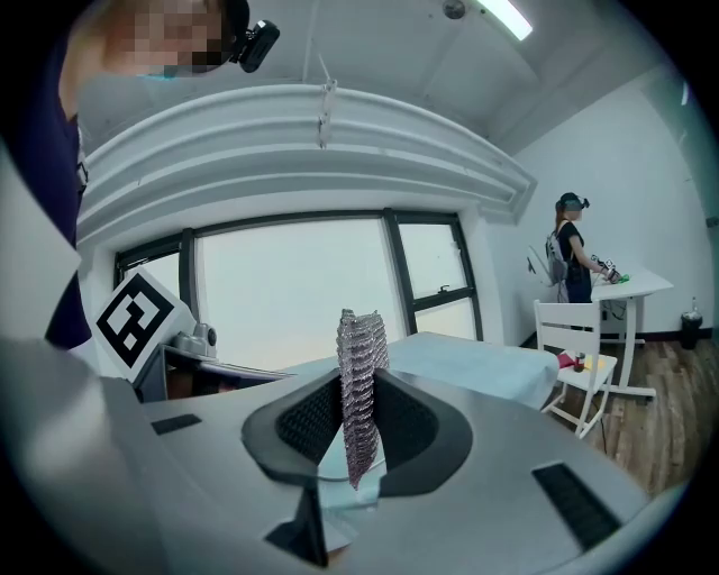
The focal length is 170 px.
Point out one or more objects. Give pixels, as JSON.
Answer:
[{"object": "silvery mesh scrubbing cloth", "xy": [360, 383]}]

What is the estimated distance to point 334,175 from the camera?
1067mm

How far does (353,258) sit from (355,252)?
2.46 inches

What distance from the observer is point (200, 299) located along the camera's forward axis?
102.1 cm

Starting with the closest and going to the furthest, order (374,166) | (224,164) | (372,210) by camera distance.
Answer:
(224,164)
(374,166)
(372,210)

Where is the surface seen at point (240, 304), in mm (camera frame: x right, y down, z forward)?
(-857, 151, 1110)

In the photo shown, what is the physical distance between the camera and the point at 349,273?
4.434ft

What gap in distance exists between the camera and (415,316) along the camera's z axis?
1.348 metres

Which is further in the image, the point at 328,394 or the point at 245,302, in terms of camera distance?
the point at 245,302

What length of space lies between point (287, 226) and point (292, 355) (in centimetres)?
100.3

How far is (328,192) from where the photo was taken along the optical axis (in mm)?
1070

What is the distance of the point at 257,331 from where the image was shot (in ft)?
3.661

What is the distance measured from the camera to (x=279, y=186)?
0.955 m

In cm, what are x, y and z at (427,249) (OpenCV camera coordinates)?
(67.7, -33.3, 154.8)

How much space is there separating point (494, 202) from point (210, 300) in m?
3.013

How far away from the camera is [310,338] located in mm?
1205

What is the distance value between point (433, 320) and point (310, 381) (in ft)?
5.217

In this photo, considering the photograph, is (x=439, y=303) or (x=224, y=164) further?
(x=439, y=303)
